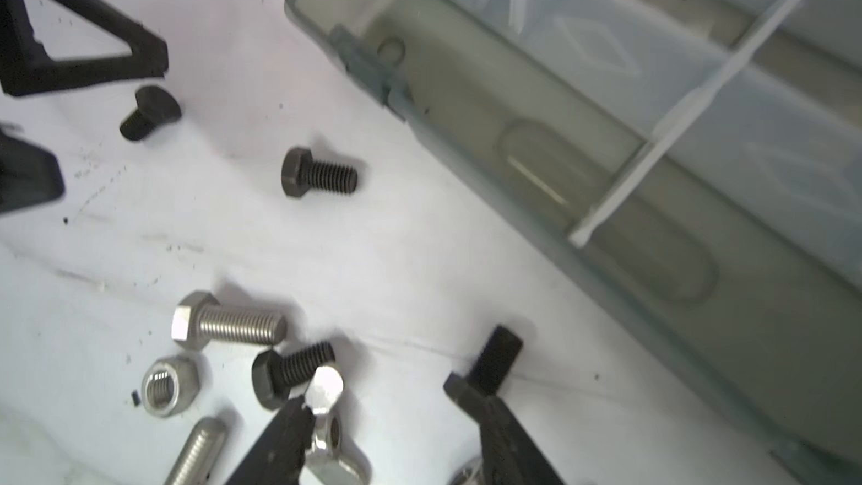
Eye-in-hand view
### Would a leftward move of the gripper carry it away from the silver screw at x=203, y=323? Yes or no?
No.

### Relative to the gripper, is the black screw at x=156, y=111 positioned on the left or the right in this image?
Left.

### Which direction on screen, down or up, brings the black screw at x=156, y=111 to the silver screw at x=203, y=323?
Down.

